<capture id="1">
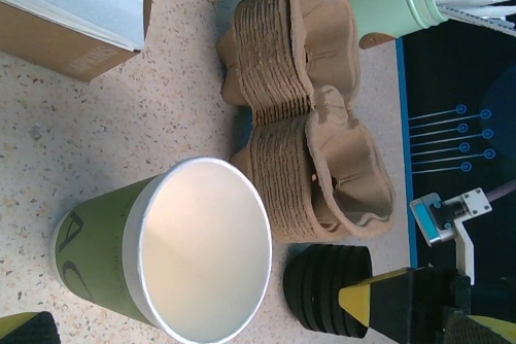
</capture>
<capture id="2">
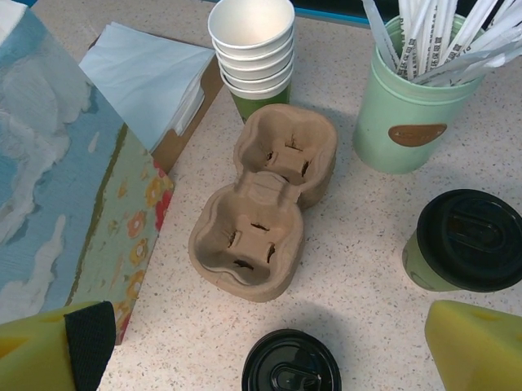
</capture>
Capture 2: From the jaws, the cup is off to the right as seen in the photo.
